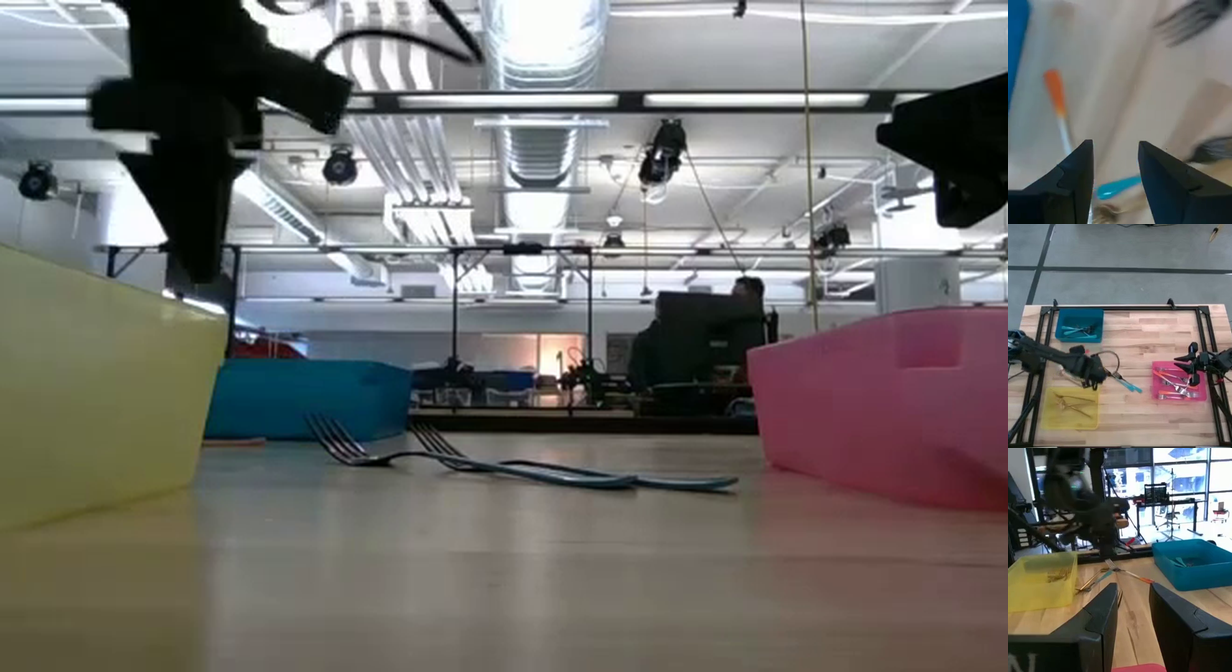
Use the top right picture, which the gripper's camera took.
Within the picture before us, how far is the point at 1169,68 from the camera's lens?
7.68 inches

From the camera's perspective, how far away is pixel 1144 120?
0.213 meters

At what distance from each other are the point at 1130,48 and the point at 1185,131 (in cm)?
9.8

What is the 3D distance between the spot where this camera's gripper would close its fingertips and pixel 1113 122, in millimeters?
113

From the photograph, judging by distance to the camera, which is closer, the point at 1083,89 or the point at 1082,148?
the point at 1082,148

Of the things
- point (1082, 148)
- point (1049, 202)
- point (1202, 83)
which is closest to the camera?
point (1049, 202)

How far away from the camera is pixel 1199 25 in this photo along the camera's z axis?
0.181 metres

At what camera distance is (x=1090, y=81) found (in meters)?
0.217

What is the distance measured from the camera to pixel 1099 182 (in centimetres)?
24.5

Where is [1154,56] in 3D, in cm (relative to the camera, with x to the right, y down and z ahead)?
(3.2, -5.3, 19.5)

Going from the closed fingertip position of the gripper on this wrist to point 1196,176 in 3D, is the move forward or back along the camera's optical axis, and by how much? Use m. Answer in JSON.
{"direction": "back", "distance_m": 0.041}

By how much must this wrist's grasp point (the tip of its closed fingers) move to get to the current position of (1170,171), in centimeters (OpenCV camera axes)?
(1.9, 0.1, -3.7)

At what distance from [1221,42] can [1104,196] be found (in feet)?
0.678

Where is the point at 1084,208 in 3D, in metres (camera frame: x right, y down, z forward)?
(-0.014, 0.036, 0.074)

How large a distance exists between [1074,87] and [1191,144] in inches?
5.36

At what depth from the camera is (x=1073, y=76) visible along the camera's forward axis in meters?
0.220

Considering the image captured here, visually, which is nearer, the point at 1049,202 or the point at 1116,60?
the point at 1049,202

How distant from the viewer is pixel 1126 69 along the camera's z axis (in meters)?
0.205

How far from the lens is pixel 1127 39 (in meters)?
0.197

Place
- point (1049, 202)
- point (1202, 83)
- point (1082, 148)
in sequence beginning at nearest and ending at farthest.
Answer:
point (1049, 202)
point (1082, 148)
point (1202, 83)

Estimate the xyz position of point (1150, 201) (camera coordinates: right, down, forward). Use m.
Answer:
(0.013, 0.039, 0.089)

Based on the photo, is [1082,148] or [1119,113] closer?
[1082,148]

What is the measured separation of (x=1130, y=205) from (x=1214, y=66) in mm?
177

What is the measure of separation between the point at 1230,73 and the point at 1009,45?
22.7 cm

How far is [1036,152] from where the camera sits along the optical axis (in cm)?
25.9

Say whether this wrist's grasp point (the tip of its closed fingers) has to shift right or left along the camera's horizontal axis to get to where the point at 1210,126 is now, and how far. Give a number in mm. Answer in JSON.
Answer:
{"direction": "right", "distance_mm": 87}
